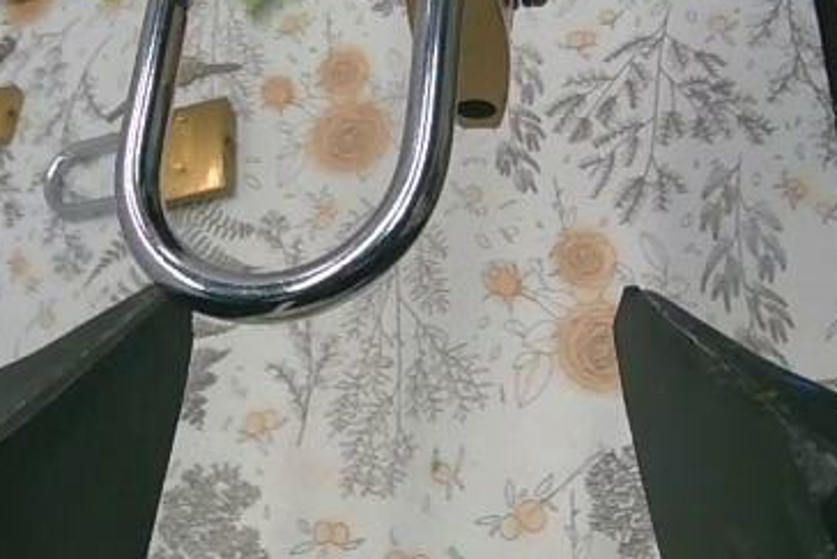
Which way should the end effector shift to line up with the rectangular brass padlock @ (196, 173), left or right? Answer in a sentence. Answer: To grasp the rectangular brass padlock @ (196, 173), the jaws have to slide left.
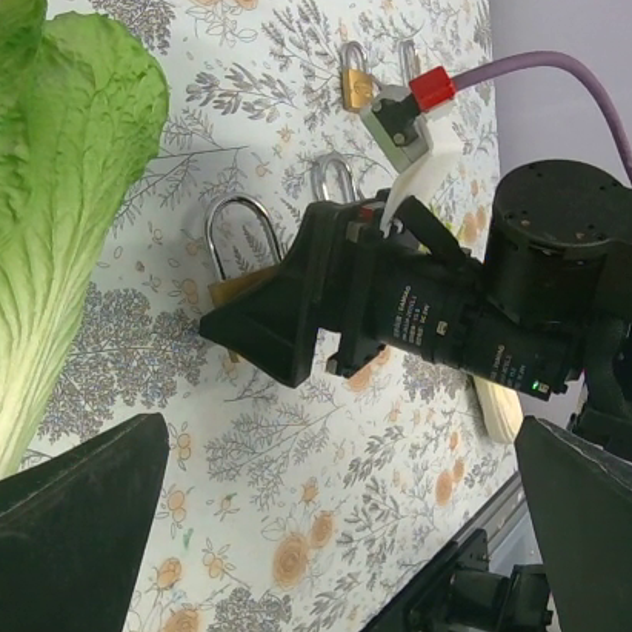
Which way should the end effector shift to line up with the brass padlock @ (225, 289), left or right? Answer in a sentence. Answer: To grasp the brass padlock @ (225, 289), the jaws have to slide left.
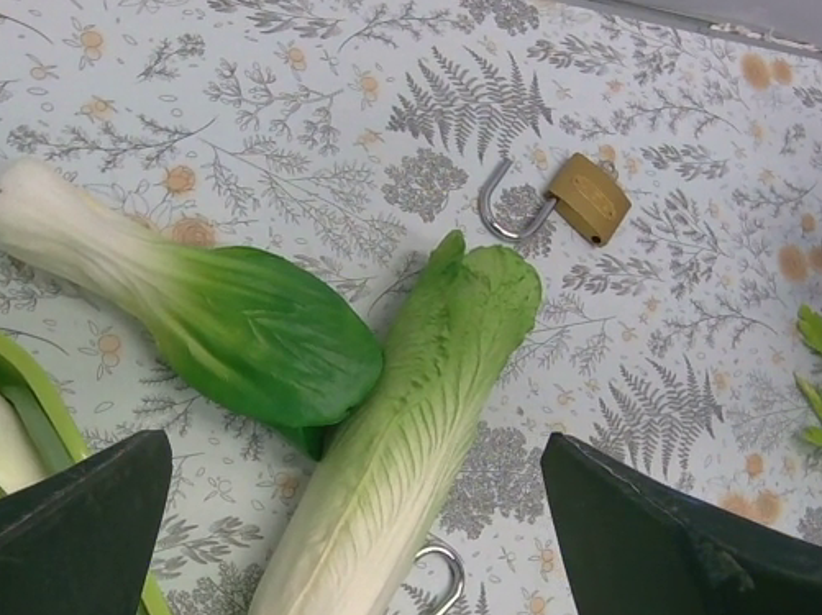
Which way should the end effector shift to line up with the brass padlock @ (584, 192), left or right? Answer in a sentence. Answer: To grasp the brass padlock @ (584, 192), the jaws have to slide right.
